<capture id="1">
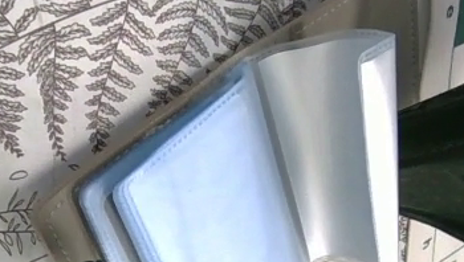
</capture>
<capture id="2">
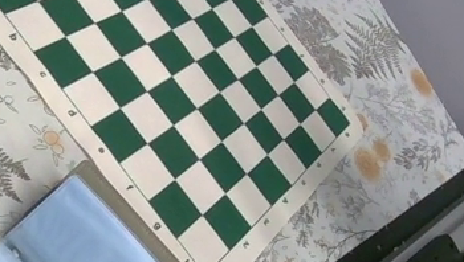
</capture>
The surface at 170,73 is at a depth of 52.3 centimetres.
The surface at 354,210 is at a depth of 60.9 centimetres.
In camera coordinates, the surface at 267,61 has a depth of 62.6 centimetres.
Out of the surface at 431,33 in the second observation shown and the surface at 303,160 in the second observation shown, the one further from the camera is the surface at 431,33 in the second observation shown.
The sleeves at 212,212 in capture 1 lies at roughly 17.3 centimetres from the camera.
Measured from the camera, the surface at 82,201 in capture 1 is 15.1 centimetres away.
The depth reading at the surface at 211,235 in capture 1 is 17.3 centimetres.
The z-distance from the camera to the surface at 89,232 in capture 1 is 15.6 centimetres.
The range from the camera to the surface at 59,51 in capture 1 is 14.4 centimetres.
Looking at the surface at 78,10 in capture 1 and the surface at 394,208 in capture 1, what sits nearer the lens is the surface at 78,10 in capture 1.
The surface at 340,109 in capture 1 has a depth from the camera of 17.0 centimetres.
